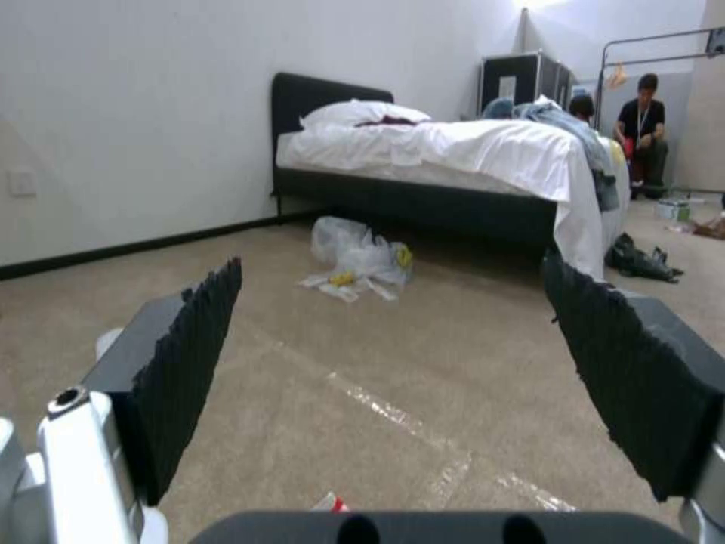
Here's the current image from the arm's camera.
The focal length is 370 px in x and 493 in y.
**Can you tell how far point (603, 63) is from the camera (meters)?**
About 4.856 m.

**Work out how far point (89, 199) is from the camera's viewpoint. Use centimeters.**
About 188.4 cm.

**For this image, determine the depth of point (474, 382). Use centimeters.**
About 105.4 cm.

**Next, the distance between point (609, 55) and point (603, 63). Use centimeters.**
About 13.2 cm.

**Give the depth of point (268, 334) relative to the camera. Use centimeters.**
About 128.3 cm.

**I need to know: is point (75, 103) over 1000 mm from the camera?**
Yep.

